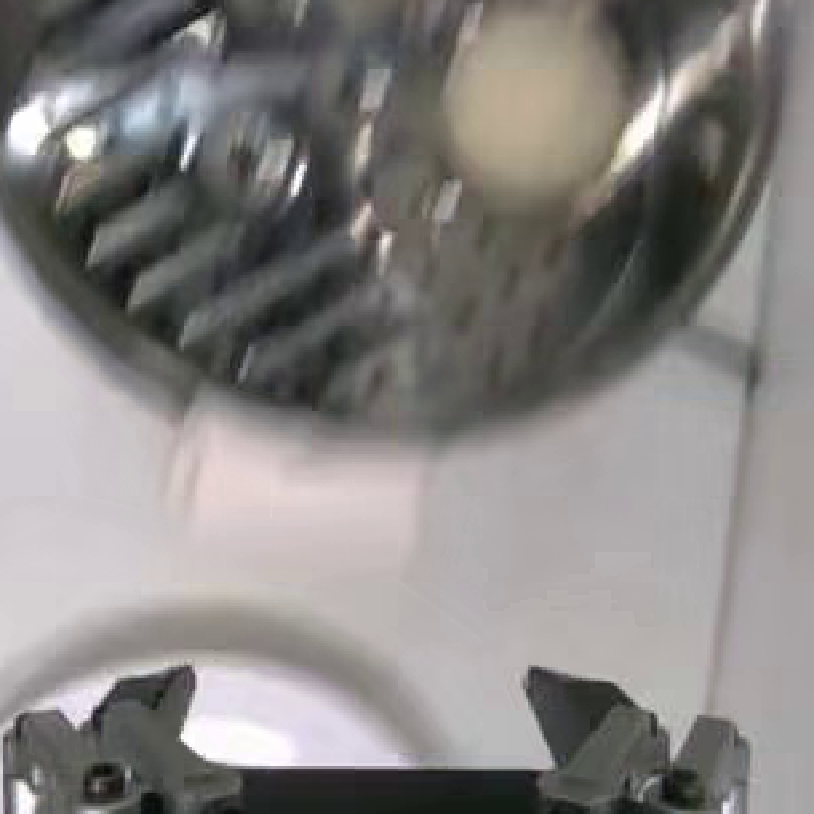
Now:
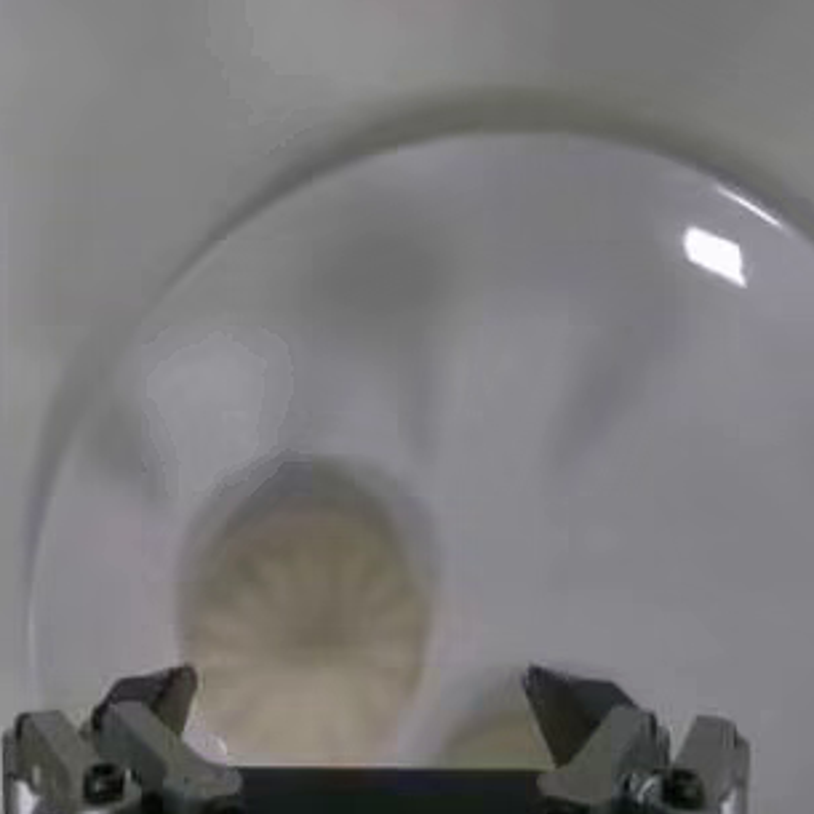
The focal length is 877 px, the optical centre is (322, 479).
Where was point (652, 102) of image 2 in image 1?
[316, 621]
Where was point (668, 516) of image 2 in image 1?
out of view
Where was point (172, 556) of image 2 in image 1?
out of view
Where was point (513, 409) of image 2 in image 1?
hidden
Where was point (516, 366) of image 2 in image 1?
hidden
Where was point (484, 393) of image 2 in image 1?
hidden
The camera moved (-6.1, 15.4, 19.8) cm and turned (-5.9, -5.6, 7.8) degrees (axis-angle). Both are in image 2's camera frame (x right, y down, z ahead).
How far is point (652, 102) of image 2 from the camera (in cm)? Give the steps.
Match in image 1: (316, 621)
Lens distortion: small
Without the rotation = (316, 621) rotated by (5.9, 5.6, -7.8) degrees = (414, 524)
Parallax in y = 524 - 102 = 422 px
Pixels from centre = 524 - 479 = 45 px
Depth = (focal length × move down - pixels from centre × move ahead) / parallax = (877 × 15.4 - 45 × 19.8) / 422 = (13505.8 - 891) / 422 = 12614.8 / 422 = 29.9 cm
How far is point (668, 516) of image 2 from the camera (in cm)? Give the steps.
Match in image 1: out of view, so can't triangulate
Depth by eye ≈ 30.4 cm
